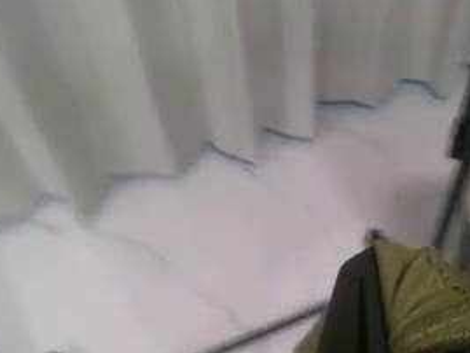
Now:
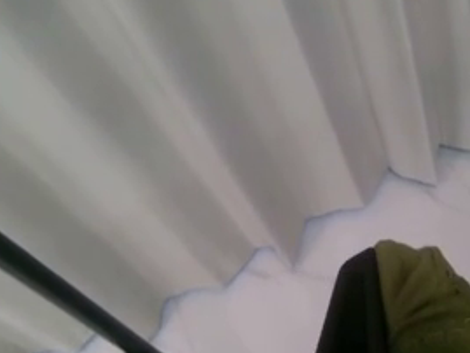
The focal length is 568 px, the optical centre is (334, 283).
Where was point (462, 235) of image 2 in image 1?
[274, 214]
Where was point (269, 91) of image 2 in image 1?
[78, 11]
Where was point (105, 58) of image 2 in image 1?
out of view
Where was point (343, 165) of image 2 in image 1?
[157, 119]
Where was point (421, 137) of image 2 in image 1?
[244, 107]
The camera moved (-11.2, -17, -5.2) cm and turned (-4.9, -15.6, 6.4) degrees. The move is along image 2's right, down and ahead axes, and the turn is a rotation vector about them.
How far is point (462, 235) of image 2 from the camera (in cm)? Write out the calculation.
Match in image 1: (274, 214)
Lens distortion: small
Without the rotation = (274, 214) rotated by (4.9, 15.6, -6.4) degrees = (419, 162)
Shift in y = 162 - 235 = -73 px
Pixels from centre = 162 - 283 = -121 px
Depth = (focal length * move down - pixels from centre * move ahead) / shift = (568 * (-17) - (-121) * (-5.2)) / (-73) = (-9656 - 629.2) / (-73) = -10285.2 / (-73) = 140.9 cm
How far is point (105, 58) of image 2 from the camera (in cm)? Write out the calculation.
Match in image 1: out of view, so can't triangulate
Depth by eye: about 95.1 cm
